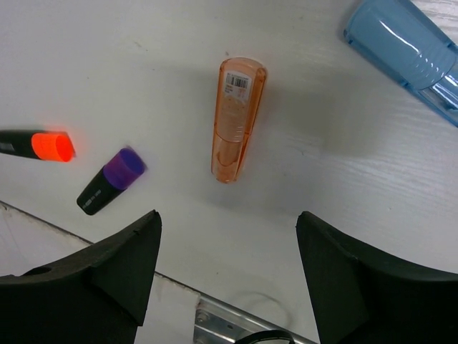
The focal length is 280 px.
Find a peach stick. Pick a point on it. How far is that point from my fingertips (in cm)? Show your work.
Where the fingertips would meet: pixel (228, 216), depth ~ 14.9 cm
Peach stick: pixel (237, 118), depth ~ 17.2 cm
Forward = object depth - fingertip depth = 17.2 - 14.9 = 2.3 cm
Right of the fingertips ~ 0.5 cm
Down from the fingertips ~ -5.6 cm
Distance = sqrt(forward**2 + right**2 + down**2) = sqrt(2.3**2 + 0.5**2 + (-5.6)**2) = 6.1 cm
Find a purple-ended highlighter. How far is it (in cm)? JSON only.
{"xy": [111, 181], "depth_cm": 23.9}
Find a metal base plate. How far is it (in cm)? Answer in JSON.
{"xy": [236, 323], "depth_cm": 28.6}
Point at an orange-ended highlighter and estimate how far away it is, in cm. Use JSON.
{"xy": [39, 145], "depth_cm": 25.3}
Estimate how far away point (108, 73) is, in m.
0.205
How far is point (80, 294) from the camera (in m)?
0.068
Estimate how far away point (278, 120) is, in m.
0.175
